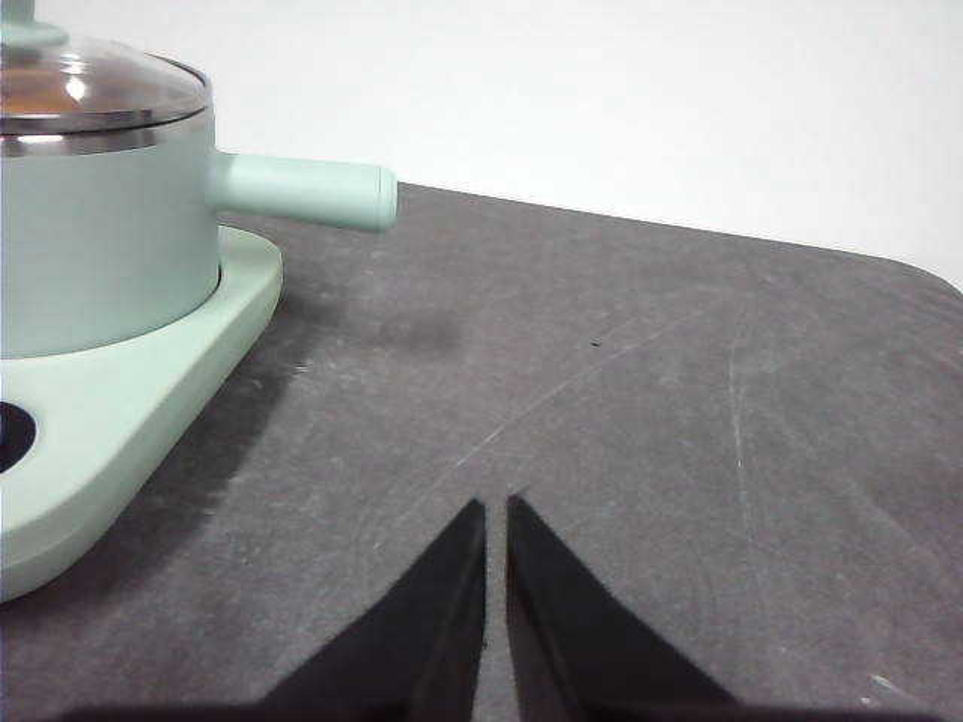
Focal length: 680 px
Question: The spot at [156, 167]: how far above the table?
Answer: 12.5 cm.

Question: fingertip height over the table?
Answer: 12.9 cm.

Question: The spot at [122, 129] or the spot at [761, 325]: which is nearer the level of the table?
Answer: The spot at [761, 325].

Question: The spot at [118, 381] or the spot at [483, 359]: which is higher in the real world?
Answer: The spot at [118, 381].

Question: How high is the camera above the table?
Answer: 21.7 cm.

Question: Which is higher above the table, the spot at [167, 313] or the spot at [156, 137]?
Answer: The spot at [156, 137].

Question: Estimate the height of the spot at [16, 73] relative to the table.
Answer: 15.6 cm.

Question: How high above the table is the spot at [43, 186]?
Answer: 12.3 cm.

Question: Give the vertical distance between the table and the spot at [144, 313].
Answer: 6.5 cm.

